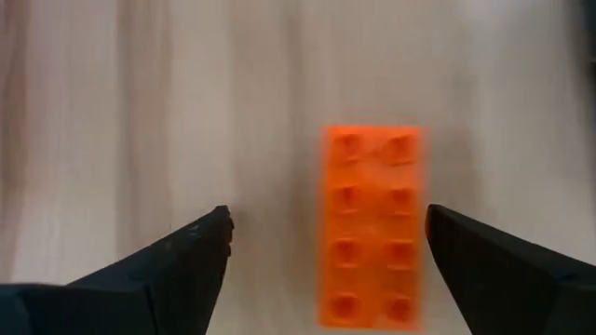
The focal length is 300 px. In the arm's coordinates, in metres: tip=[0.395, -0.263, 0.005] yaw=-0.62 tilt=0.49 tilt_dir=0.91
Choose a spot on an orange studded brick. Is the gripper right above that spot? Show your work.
Orange studded brick: at (373, 228)
Spot straight below the gripper: (328, 223)
Gap right in the image ~ 0.013 m
Gap up in the image ~ -0.001 m
Image right, in the arm's axes = (cos(yaw), sin(yaw)) = (cos(-0.62), sin(-0.62)) = (0.814, -0.581)
Image up, in the arm's axes = (-sin(yaw), cos(yaw)) = (0.581, 0.814)
Move = gap right * image right + gap up * image up = 0.013 * (0.814, -0.581) + (-0.001) * (0.581, 0.814) = (0.010, -0.008) m
Goal = tip + move = (0.395, -0.263) + (0.010, -0.008) = (0.405, -0.271) m
Distance to move = sqrt(0.010**2 + (-0.008)**2) = 0.013 m
Lined up (within 0.02 m)? 0.013 < 0.02, so yes
